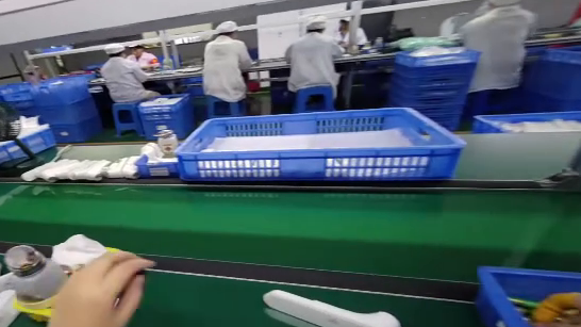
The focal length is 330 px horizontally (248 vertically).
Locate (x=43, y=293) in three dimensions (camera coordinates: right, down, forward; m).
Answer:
(-0.252, 0.181, 0.279)

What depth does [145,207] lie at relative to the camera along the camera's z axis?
569mm

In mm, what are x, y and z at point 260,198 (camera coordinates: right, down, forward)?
(-53, 80, 588)

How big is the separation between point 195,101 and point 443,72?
2.740 feet

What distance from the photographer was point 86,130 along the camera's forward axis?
3.958 ft

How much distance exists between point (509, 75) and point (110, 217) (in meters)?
1.12

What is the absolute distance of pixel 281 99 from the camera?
61.68 inches

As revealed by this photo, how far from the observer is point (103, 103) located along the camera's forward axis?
1278mm

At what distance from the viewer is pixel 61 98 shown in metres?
1.12

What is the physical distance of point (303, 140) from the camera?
2.456 ft

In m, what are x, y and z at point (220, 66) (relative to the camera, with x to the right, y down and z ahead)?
(-0.275, -0.497, 1.313)

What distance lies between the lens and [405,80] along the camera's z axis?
1195mm

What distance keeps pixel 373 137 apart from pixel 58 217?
2.168 feet

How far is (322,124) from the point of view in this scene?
737 mm

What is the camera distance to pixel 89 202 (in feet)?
1.83
